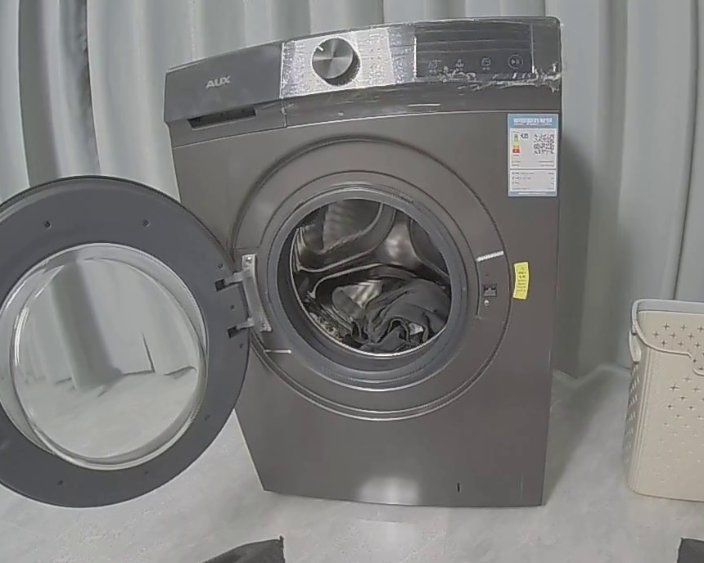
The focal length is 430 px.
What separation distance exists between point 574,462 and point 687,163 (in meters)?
0.838

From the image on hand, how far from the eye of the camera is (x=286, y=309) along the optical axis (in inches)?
28.34

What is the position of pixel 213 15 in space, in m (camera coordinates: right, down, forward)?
(-0.413, -0.728, 1.107)

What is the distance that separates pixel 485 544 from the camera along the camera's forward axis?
2.148ft

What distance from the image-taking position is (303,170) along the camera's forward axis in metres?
0.632

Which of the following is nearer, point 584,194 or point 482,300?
point 482,300

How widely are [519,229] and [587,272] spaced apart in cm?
61.0

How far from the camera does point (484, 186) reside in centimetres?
55.0

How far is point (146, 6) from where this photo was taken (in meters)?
1.128

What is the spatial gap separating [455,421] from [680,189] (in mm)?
875

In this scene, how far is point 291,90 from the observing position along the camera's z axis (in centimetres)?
58.2

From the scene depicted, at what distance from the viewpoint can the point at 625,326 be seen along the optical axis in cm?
107.4

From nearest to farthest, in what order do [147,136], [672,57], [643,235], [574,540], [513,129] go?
[513,129] → [574,540] → [672,57] → [643,235] → [147,136]

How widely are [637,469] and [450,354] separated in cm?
45.8

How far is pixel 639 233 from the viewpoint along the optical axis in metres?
0.990

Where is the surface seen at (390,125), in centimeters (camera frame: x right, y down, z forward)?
(4.6, -21.0, 56.3)

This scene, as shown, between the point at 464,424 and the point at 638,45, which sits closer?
the point at 464,424

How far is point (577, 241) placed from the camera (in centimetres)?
100.9

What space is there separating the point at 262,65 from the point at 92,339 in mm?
1330

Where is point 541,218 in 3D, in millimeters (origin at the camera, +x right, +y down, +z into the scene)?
(251, -92, 536)

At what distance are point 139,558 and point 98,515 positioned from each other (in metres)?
0.214

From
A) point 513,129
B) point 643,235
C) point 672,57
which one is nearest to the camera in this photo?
point 513,129

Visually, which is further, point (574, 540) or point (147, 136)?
point (147, 136)
